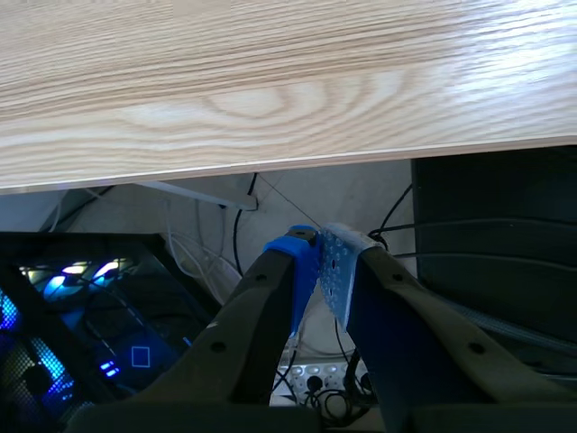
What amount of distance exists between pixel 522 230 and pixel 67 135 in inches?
14.55

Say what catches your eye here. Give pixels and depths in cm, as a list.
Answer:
- lit PC case (90, 307): 80.3 cm

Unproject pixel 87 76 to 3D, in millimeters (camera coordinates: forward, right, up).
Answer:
(182, -106, 77)

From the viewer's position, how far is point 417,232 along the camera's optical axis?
36.0 centimetres

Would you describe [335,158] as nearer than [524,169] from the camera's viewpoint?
Yes

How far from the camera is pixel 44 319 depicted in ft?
1.73

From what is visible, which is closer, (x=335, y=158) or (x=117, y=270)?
(x=335, y=158)

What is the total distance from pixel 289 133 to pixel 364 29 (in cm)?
5.5

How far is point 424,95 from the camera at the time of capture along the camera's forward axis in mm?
147

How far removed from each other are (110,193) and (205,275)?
0.39 metres

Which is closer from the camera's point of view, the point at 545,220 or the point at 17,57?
the point at 17,57

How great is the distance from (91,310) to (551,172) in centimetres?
88.0

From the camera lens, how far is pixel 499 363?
0.203 ft

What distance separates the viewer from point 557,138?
0.449 ft

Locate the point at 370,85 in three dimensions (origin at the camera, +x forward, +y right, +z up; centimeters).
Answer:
(15.1, 3.4, 5.9)

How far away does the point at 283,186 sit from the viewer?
0.94 meters

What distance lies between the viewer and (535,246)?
329 millimetres

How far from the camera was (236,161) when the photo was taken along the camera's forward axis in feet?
0.54
